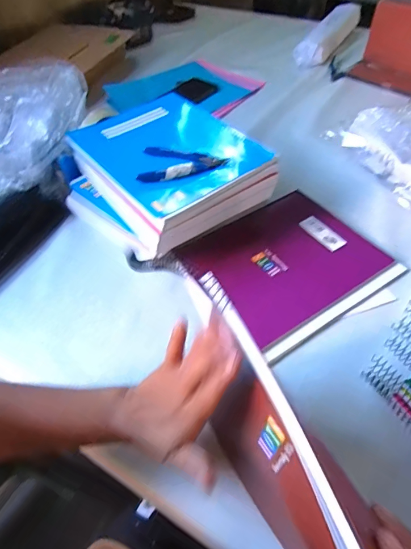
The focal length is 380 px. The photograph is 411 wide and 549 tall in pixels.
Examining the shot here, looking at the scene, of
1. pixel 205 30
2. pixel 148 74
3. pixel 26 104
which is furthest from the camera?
pixel 205 30

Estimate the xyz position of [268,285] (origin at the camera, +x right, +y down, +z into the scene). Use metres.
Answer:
(0.085, 0.015, 0.511)

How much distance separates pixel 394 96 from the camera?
813 mm

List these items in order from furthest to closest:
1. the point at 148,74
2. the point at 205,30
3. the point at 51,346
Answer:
the point at 205,30 → the point at 148,74 → the point at 51,346

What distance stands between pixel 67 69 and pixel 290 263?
1.538 ft

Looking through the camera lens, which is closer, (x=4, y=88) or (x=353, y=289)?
(x=353, y=289)

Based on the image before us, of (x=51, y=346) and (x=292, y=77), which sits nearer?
(x=51, y=346)

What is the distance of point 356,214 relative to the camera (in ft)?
1.958

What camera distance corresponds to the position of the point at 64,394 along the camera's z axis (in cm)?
35.5

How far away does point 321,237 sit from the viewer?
1.839 feet

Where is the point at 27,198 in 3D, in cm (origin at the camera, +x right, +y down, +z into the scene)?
(-28.3, -12.1, 60.6)

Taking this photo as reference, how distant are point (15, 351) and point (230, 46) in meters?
1.001

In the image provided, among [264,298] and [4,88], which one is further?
[4,88]

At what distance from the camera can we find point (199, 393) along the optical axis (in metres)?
0.298

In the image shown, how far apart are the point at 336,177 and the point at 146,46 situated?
71.7 cm

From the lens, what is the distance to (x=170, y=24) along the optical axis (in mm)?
1176

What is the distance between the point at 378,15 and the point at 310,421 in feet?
2.907

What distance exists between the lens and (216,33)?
1.138 metres

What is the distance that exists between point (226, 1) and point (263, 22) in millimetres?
704

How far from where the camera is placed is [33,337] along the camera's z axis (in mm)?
489

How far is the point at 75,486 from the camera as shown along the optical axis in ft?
3.041

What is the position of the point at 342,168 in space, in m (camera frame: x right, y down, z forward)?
(0.244, -0.189, 0.674)

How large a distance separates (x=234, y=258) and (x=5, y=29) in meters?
1.021
